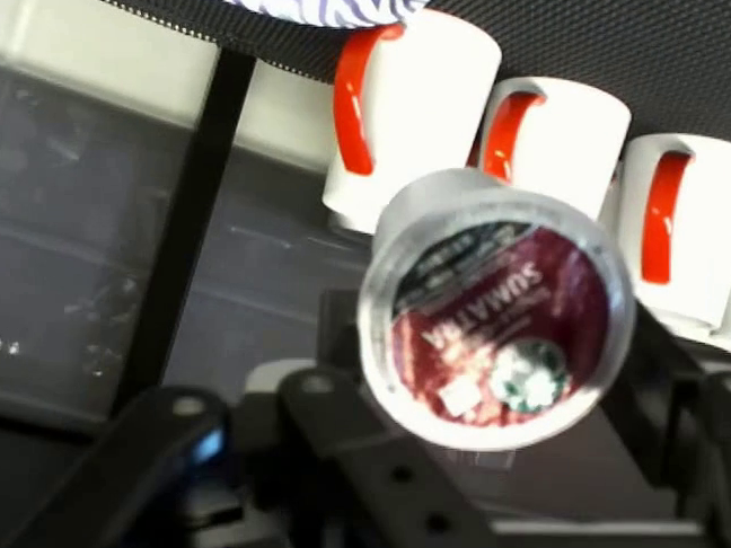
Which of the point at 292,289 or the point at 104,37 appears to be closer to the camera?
the point at 104,37

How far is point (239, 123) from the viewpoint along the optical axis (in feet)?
1.895

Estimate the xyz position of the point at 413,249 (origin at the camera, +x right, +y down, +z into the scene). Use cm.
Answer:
(0.8, -0.4, 14.1)

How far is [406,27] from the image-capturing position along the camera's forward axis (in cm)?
42.6

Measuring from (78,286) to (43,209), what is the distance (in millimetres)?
57

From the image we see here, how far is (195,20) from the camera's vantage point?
1.760 feet

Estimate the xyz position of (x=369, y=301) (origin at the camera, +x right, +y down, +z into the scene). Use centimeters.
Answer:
(0.1, 0.5, 14.3)

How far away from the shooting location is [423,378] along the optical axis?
14.6 centimetres

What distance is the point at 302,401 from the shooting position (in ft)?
0.394

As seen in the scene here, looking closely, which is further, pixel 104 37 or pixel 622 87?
pixel 104 37

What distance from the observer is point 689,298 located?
51.9 centimetres

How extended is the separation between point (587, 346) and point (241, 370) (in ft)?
1.524

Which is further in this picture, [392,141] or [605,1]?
[392,141]

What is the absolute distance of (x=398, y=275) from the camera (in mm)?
142

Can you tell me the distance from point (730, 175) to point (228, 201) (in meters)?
0.327

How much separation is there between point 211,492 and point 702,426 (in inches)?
2.67

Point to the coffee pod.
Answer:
(498, 321)

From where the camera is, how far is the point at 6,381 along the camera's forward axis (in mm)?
531
